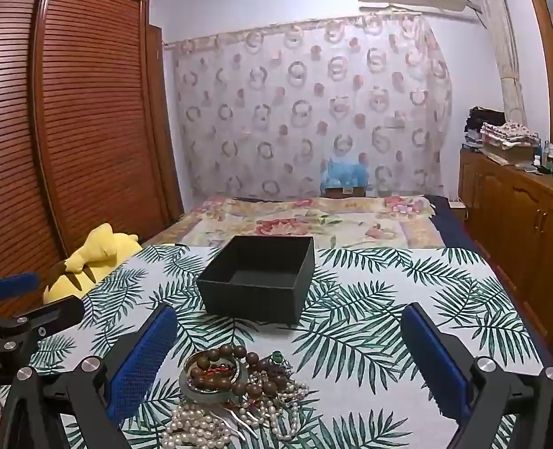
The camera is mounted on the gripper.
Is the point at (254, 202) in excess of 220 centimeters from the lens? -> no
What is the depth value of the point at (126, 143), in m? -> 1.175 meters
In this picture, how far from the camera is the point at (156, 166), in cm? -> 142.8 centimeters
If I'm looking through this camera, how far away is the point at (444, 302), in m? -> 0.299 meters
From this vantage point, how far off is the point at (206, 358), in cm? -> 24.8 centimeters
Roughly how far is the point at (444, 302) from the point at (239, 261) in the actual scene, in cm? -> 31.5 centimeters
